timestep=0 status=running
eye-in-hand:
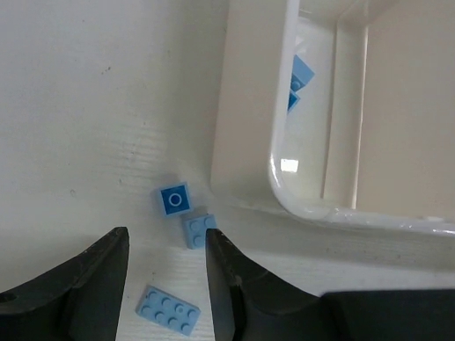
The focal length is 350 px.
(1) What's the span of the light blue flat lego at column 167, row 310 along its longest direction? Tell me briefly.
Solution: Probably 3.4 centimetres.
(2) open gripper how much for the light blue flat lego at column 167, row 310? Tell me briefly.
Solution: Around 1.6 centimetres, I'd say.
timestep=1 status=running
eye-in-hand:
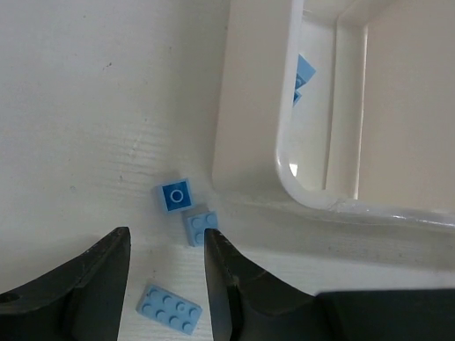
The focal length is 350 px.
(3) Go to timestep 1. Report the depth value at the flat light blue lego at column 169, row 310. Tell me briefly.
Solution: 18.1 centimetres.
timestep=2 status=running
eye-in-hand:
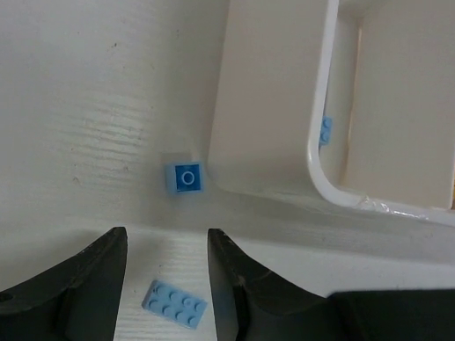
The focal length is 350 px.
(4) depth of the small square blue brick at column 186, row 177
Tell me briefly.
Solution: Roughly 17.2 centimetres from the viewpoint.
